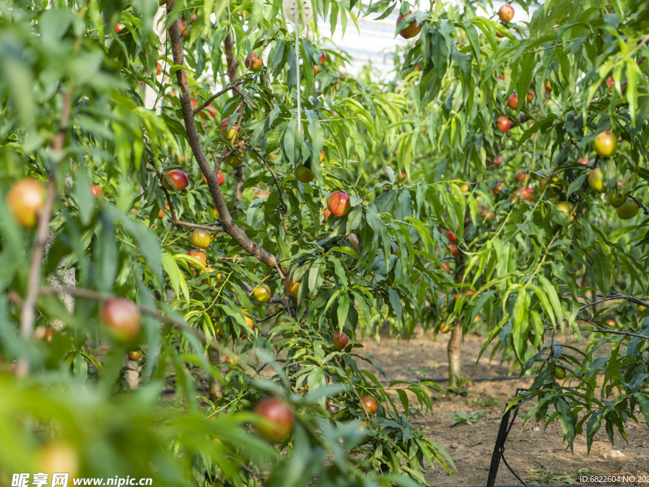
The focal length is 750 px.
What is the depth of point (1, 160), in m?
1.105
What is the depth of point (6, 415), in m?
0.800
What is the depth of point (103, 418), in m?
0.889
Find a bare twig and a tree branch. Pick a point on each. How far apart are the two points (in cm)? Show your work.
Bare twig: at (145, 311), depth ≈ 105.6 cm
Tree branch: at (43, 226), depth ≈ 101.5 cm
Difference in the image plane ≈ 17.2 cm
Depth difference = 105.6 - 101.5 = 4.1 cm
Distance = √(difference in the image plane² + depth difference²) = √(17.2² + 4.1²) = 17.7 cm
